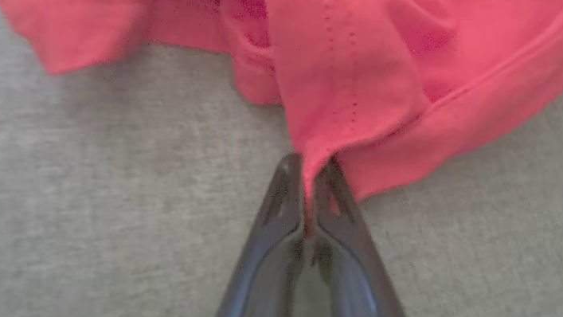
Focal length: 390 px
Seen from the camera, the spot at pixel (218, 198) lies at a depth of 4 in.
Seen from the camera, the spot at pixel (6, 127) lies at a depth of 4 in.
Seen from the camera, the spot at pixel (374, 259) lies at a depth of 3 in.
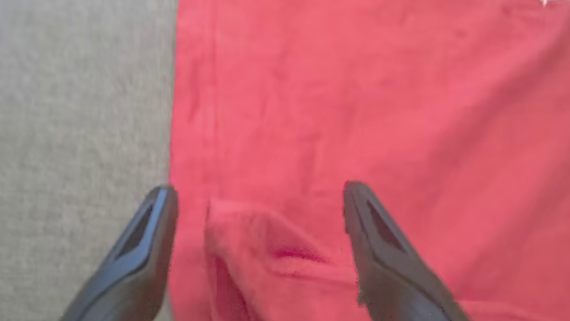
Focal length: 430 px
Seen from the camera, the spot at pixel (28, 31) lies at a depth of 6 in.
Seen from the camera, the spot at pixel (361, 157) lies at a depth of 7 in.
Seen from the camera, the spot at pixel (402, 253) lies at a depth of 3 in.
